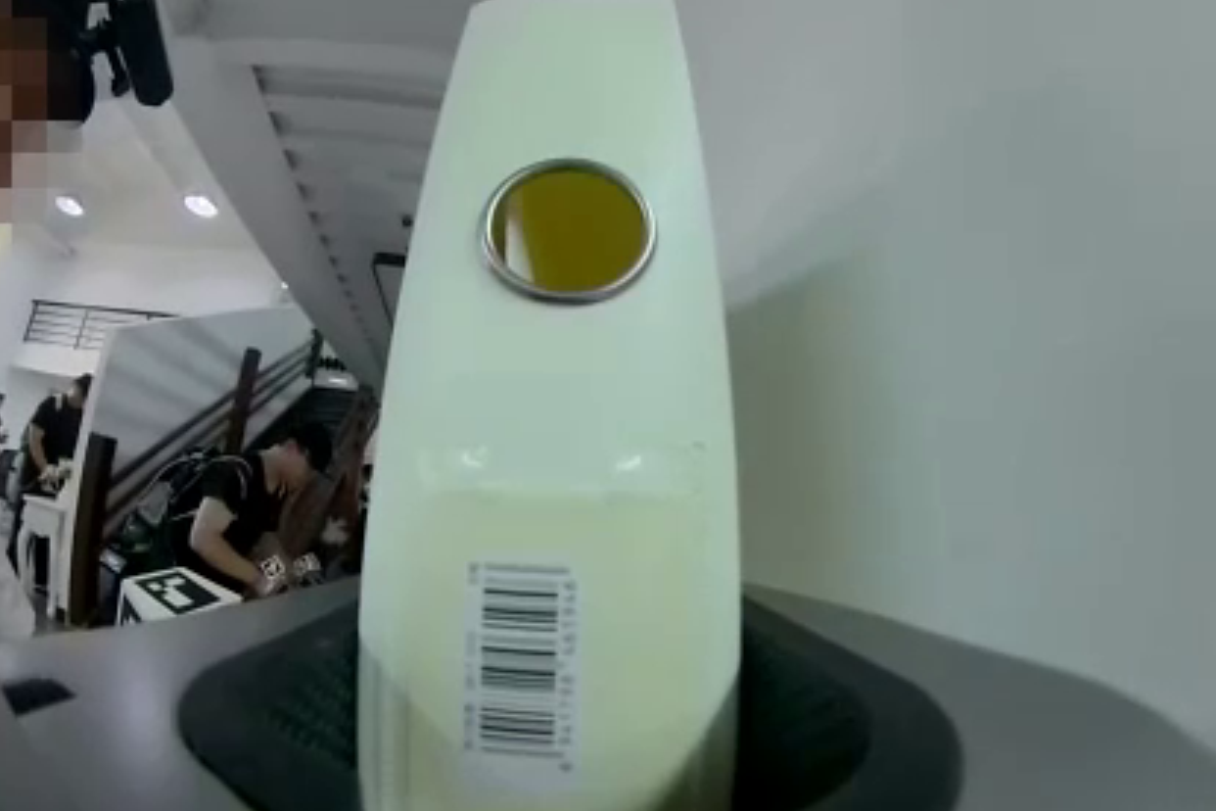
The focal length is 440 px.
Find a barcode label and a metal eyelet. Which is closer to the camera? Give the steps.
Barcode label: at (518, 659), depth ≈ 7.7 cm
Metal eyelet: at (565, 230), depth ≈ 10.0 cm
Comparison: 7.7 < 10.0
Closer to the camera: barcode label
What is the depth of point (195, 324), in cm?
355.6
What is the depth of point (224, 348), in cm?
407.5
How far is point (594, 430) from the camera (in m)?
0.091
